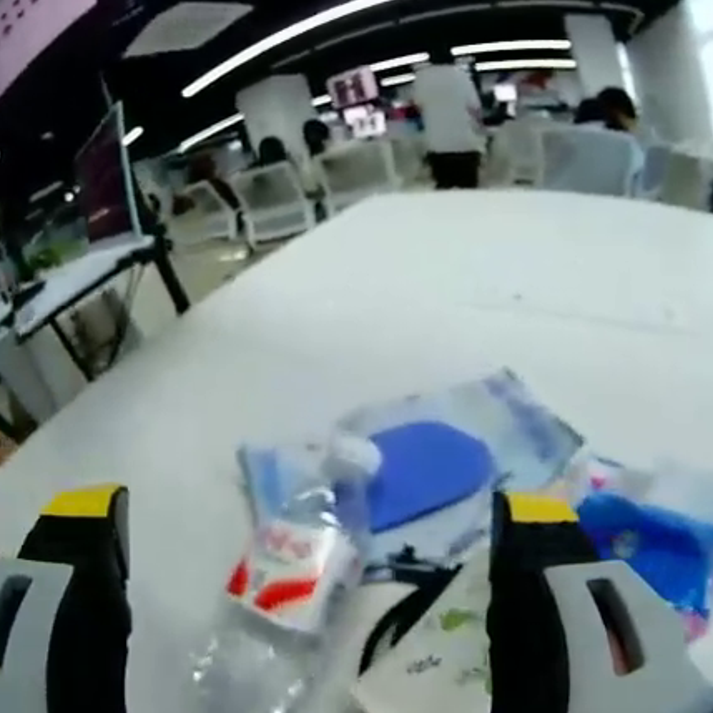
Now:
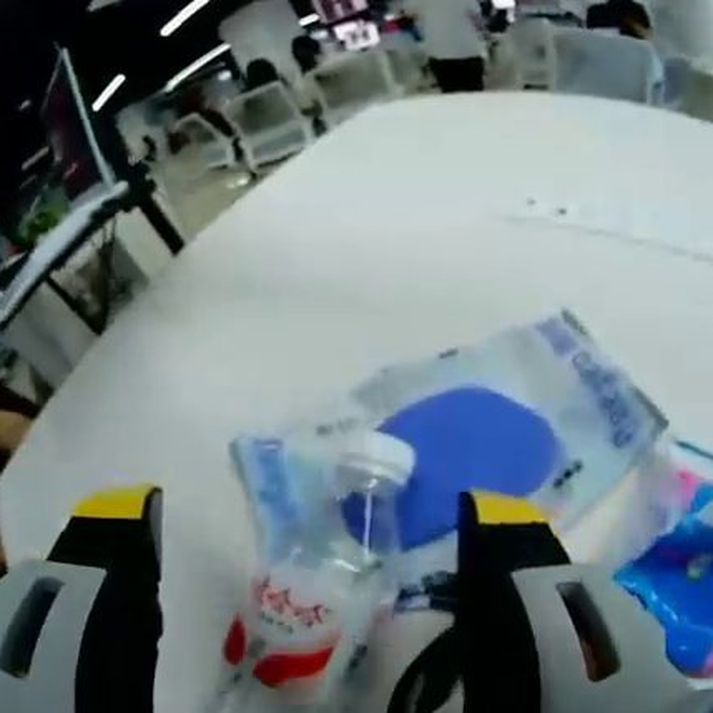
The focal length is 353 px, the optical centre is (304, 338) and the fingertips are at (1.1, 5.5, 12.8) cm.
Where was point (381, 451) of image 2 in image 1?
[364, 453]
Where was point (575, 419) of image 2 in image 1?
[509, 442]
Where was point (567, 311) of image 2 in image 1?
[507, 367]
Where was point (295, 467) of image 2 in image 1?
[289, 469]
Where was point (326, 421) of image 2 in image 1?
[313, 441]
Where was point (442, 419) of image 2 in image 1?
[405, 443]
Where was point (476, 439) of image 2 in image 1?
[429, 456]
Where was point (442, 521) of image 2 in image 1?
[401, 512]
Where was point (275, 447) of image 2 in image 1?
[273, 457]
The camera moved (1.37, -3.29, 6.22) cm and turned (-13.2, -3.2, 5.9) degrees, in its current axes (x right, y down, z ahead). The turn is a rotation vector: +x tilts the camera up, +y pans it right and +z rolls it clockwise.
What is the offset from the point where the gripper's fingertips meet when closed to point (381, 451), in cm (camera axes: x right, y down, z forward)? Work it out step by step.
Match in image 1: (364, 453)
Lens distortion: small
Corrected for the turn = (364, 453) rotated by (13.2, 3.2, -5.9) degrees = (389, 361)
Shift in y = 361 - 451 = -90 px
Pixels from centre = 361 - 338 = 23 px
Depth = (focal length * move down - pixels from centre * move ahead) / shift = (353 * (-3.29) - 23 * 6.22) / (-90) = (-1161.37 - 143.06) / (-90) = -1304.43 / (-90) = 14.5 cm
Right of the camera ~ 3.3 cm
Down from the camera ~ 4.9 cm
From the fingertips = (right, down, depth) - fingertips = (3.3, 4.9, 14.5) - (1.1, 5.5, 12.8) = (2.2, -0.6, 1.7) cm
Would closing now pinch that exact spot? no
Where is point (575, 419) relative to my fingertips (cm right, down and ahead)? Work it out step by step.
Match in image 1: (509, 442)
Lens distortion: noticeable, but triangulation still works here
Corrected for the turn = (509, 442) rotated by (13.2, 3.2, -5.9) degrees = (534, 338)
Shift in y = 338 - 419 = -81 px
Pixels from centre = 338 - 338 = 0 px
Depth = (focal length * move down - pixels from centre * move ahead) / shift = (353 * (-3.29) - 0 * 6.22) / (-81) = (-1161.37 - 0) / (-81) = -1161.37 / (-81) = 14.3 cm
Right of the camera ~ 14.4 cm
Down from the camera ~ 4.3 cm
From the fingertips = (right, down, depth) - fingertips = (14.4, 4.3, 14.3) - (1.1, 5.5, 12.8) = (13.3, -1.2, 1.5) cm
Would closing now pinch that exact spot? no
